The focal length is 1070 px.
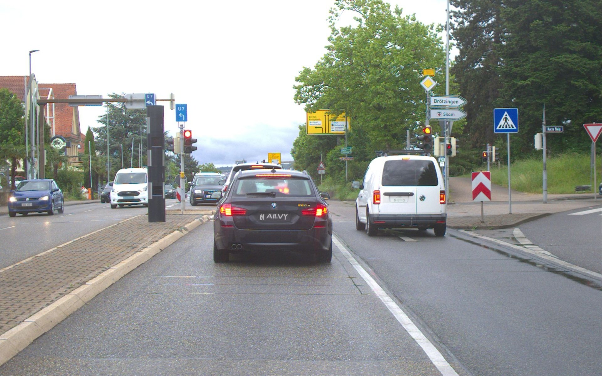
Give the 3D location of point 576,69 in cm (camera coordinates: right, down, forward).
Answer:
(1953, -805, 7567)

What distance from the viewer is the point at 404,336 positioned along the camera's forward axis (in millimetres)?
9613

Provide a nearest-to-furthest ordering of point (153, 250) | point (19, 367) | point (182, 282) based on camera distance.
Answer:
point (19, 367), point (182, 282), point (153, 250)

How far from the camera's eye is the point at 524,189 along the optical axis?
6592cm

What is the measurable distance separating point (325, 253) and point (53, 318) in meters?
7.39

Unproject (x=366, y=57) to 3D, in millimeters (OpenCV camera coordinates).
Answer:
(4362, -8104, 69214)

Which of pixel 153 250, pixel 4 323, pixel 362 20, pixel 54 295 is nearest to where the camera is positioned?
pixel 4 323

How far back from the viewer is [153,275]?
1461 cm

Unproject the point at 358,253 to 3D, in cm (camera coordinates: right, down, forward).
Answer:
(104, 121, 1872)

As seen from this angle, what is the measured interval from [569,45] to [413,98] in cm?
1523

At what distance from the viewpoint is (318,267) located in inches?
643

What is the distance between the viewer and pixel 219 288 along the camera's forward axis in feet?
43.3

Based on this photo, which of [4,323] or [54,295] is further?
[54,295]

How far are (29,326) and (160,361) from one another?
1.54 metres

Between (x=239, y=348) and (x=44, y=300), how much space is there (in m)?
2.90

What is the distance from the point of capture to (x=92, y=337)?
935cm

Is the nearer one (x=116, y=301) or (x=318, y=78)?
(x=116, y=301)

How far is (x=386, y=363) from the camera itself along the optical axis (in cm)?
838

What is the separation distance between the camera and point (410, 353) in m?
8.75

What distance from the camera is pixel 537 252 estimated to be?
19.4 m

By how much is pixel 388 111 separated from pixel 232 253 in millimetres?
56670

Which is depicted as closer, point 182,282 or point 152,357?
point 152,357

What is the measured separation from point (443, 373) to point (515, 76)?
7243 cm
